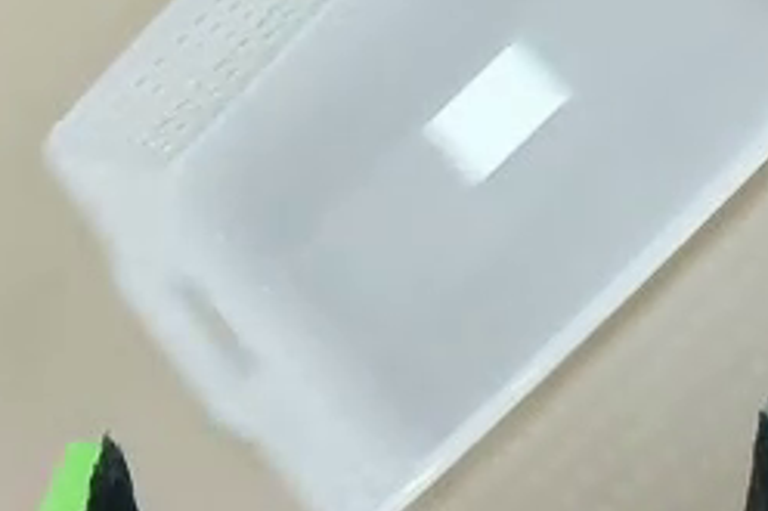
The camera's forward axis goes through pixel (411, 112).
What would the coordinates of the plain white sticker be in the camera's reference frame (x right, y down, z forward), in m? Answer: (0.046, -0.007, 0.475)
